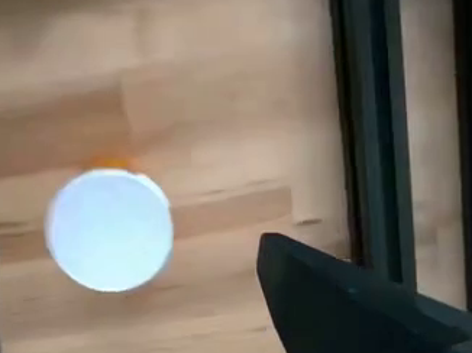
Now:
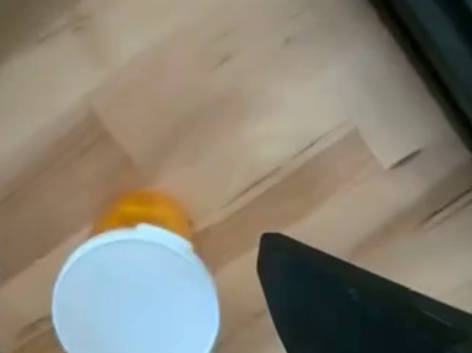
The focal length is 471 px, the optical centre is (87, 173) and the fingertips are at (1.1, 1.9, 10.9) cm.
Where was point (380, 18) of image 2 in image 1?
[340, 120]
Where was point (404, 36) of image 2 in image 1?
[348, 141]
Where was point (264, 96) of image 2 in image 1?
[241, 134]
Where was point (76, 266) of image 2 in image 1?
[77, 187]
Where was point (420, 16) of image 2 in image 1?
[364, 131]
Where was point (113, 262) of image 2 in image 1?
[109, 193]
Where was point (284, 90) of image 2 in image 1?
[256, 137]
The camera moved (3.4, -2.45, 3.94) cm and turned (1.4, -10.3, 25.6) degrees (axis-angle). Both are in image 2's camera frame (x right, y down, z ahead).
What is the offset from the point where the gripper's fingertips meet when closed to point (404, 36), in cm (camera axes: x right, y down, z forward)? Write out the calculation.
Same point in image 1: (348, 141)
Lens distortion: small
With the camera's turn undone = (348, 141) rotated by (-1.4, 10.3, -25.6) degrees = (424, 7)
Shift in y = 7 − 36 = -29 px
Pixels from centre = 7 − 173 = -166 px
Depth = (focal length × move down − pixels from centre × move ahead) / shift = (471 × (-2.45) − (-166) × 3.94) / (-29) = (-1153.95 − (-654.04)) / (-29) = -499.91 / (-29) = 17.2 cm
Right of the camera = (x − centre x) × depth / focal length = (404 − 87) × 17.2 / 471 = 11.6 cm
Down from the camera = (y − centre y) × depth / focal length = (36 − 173) × 17.2 / 471 = -5.0 cm
Offset = (right, down, depth) − fingertips = (11.6, -5.0, 17.2) − (1.1, 1.9, 10.9) = (10.5, -6.9, 6.3) cm
Would the fingertips close on that exact spot? no
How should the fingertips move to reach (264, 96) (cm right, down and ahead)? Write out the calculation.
Same point in image 1: (241, 134)
Lens distortion: small
With the camera's turn undone = (241, 134) rotated by (-1.4, 10.3, -25.6) degrees = (305, 56)
Shift in x = 305 − 264 = 41 px
Pixels from centre = 305 − 87 = 218 px
Depth = (focal length × move right − pixels from centre × move ahead) / shift = (471 × 3.4 − 218 × 3.94) / 41 = (1601.4 − 858.92) / 41 = 742.48 / 41 = 18.1 cm
Right of the camera = (x − centre x) × depth / focal length = (264 − 87) × 18.1 / 471 = 6.8 cm
Down from the camera = (y − centre y) × depth / focal length = (96 − 173) × 18.1 / 471 = -3.0 cm
Offset = (right, down, depth) − fingertips = (6.8, -3.0, 18.1) − (1.1, 1.9, 10.9) = (5.7, -4.9, 7.2) cm
Would the fingertips close on that exact spot? no
